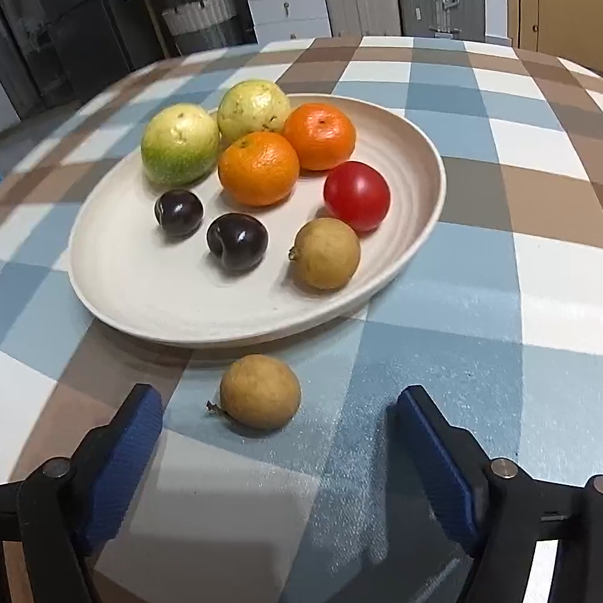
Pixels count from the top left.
The real width of the small round brown fruit at (323, 255) is roughly 2.9 cm.
The plate at (157, 289) and the small round brown fruit at (323, 255) are 9.4 cm apart.
Comparing the small round brown fruit at (323, 255) and the plate at (157, 289), the more distant object is the plate.
